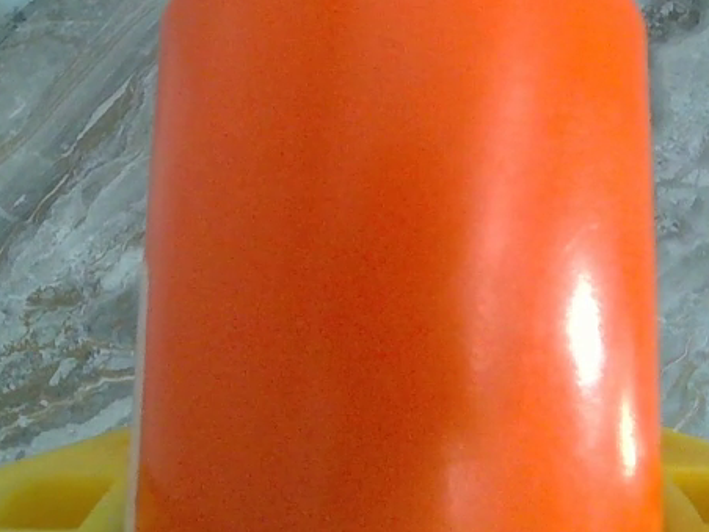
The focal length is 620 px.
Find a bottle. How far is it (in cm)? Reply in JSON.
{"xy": [396, 229], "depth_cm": 5.1}
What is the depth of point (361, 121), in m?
0.05
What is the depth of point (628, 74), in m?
0.06
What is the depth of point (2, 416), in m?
0.30
